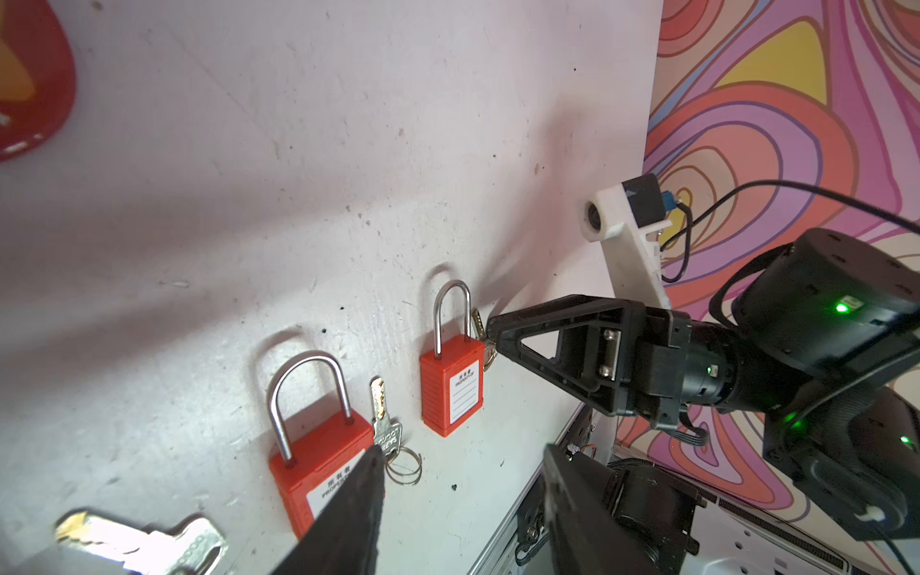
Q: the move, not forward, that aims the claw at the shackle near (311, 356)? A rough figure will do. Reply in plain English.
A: 6 cm to the left and 1 cm up, then it's aligned.
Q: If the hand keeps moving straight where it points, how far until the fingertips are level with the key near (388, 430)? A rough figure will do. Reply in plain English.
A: Roughly 7 cm.
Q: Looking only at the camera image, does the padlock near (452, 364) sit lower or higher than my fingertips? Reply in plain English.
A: The padlock near (452, 364) is higher in the camera image.
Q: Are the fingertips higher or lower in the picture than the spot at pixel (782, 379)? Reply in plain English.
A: In the picture, the fingertips appear lower than the spot at pixel (782, 379).
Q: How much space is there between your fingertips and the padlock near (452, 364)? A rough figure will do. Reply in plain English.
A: I estimate 9 cm.
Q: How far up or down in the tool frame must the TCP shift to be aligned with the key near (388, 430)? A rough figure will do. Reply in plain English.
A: The TCP, moving up or down in the tool frame to center on the key near (388, 430), needs to go 6 cm down.
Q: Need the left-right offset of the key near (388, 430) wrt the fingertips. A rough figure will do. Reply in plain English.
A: My estimate is 4 cm to the left.
